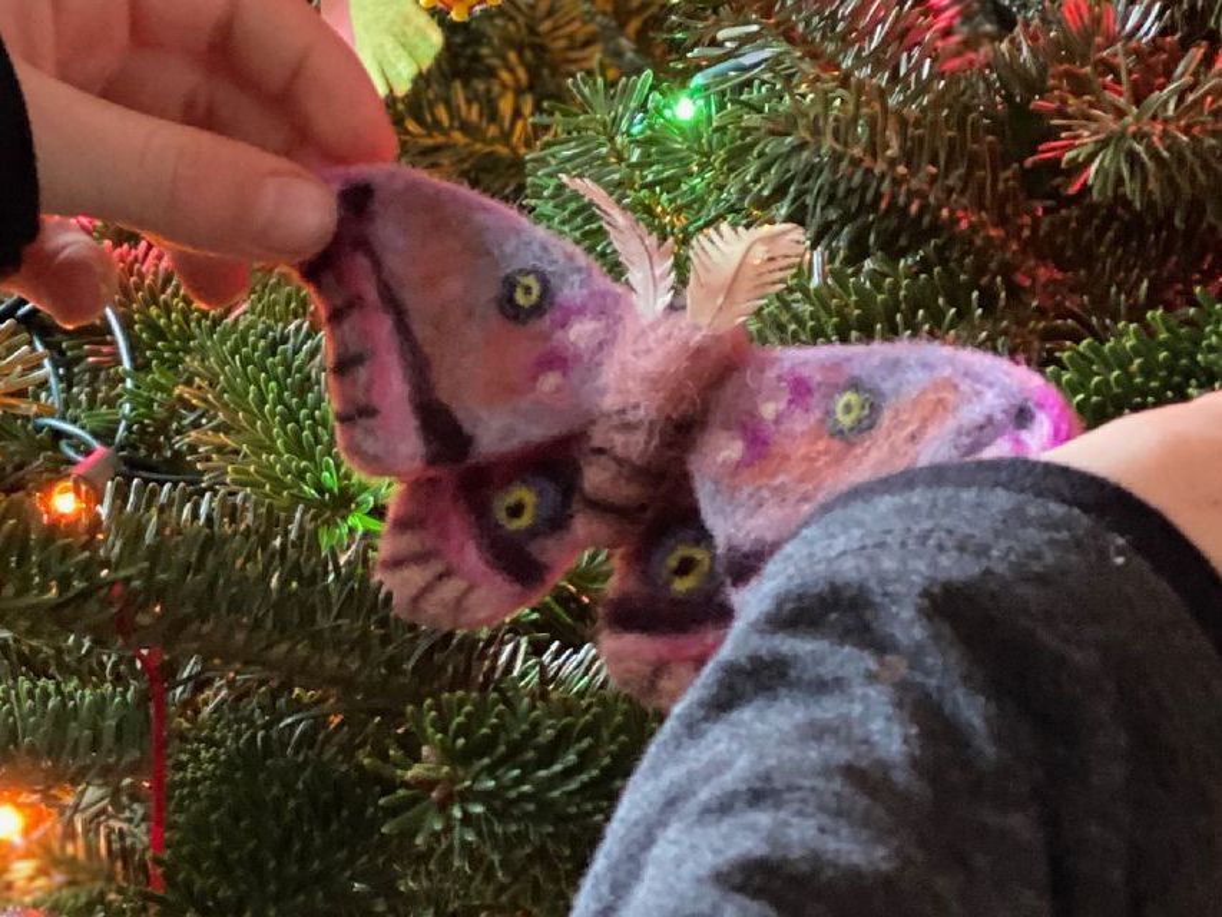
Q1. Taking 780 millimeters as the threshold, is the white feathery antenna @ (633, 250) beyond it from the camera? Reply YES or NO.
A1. NO.

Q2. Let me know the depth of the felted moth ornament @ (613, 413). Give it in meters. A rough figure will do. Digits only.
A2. 0.34

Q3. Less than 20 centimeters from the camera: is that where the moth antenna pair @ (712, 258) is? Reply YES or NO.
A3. NO.

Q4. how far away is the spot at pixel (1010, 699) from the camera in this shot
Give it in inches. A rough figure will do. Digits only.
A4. 10

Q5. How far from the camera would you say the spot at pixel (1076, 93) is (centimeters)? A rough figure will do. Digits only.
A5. 39

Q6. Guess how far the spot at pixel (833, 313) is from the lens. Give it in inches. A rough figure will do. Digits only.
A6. 15

